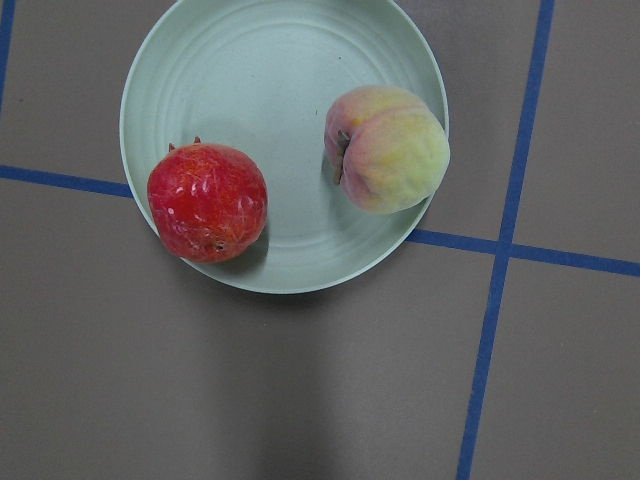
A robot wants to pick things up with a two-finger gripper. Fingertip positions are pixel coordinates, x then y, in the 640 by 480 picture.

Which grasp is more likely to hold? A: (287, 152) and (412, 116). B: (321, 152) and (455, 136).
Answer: B

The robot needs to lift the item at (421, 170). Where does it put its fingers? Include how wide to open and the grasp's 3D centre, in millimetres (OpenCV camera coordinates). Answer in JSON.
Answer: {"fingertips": [[370, 219], [392, 78]], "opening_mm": 90, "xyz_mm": [39, -56, 293]}

